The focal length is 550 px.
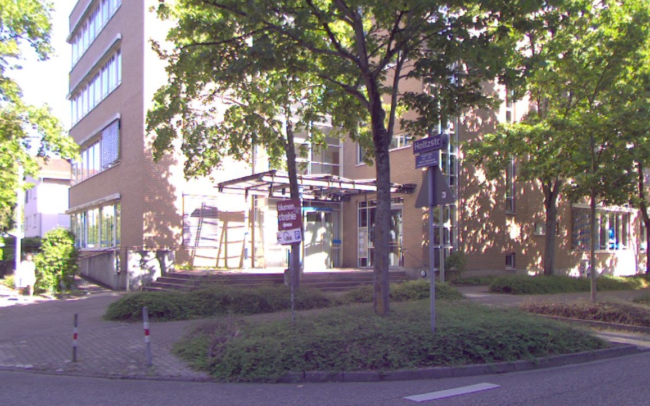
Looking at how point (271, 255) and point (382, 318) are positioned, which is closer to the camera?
point (382, 318)

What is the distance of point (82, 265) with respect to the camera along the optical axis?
2485cm

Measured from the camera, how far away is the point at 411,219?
79.1 ft

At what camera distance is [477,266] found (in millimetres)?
25858

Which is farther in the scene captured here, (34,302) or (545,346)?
(34,302)

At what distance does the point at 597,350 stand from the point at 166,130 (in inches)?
459

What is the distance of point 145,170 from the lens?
76.8 ft

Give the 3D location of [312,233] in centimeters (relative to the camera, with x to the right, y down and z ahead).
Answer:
(-58, 142, 2608)

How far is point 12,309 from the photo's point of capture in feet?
47.6

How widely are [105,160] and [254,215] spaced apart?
807 cm

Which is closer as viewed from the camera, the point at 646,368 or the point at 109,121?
the point at 646,368

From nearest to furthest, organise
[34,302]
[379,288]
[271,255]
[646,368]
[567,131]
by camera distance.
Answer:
[646,368] → [379,288] → [567,131] → [34,302] → [271,255]

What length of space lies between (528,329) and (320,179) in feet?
44.3

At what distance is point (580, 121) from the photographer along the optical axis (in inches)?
515

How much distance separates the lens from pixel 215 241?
25.1 meters

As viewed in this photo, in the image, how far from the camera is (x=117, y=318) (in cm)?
1175

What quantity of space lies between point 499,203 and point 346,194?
23.9 feet

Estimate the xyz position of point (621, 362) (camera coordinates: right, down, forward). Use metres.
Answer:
(4.29, 2.23, 8.18)

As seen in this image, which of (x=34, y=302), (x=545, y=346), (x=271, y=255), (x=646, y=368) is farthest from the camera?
(x=271, y=255)

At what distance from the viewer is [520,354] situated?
821 cm

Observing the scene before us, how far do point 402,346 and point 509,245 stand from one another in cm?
2094

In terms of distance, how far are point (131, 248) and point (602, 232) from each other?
1072 inches

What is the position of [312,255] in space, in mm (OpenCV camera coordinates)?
(-606, 2359, 25852)
